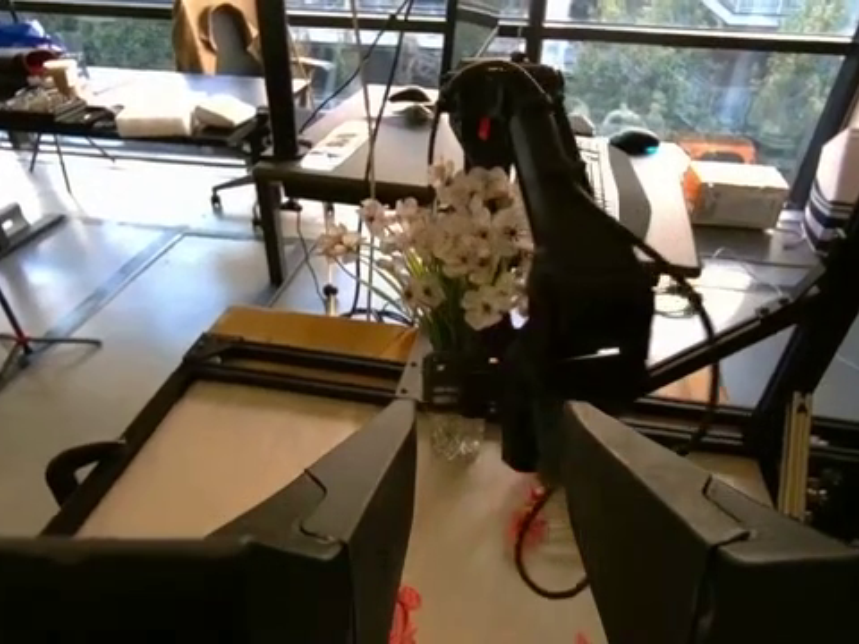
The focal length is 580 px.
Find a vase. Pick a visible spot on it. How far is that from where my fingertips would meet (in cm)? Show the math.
Where the fingertips would meet: pixel (492, 429), depth ≈ 11.0 cm
Vase: pixel (455, 430), depth ≈ 66.5 cm
Ahead = object depth − fingertip depth = 66.5 − 11.0 = 55.5 cm
Right of the fingertips ≈ 0.9 cm
Down from the fingertips ≈ 9.8 cm
Total distance = √(ahead² + right² + down²) = √(55.5² + 0.9² + 9.8²) = 56.4 cm
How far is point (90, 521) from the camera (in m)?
0.59
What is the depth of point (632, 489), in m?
0.08
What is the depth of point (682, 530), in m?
0.07
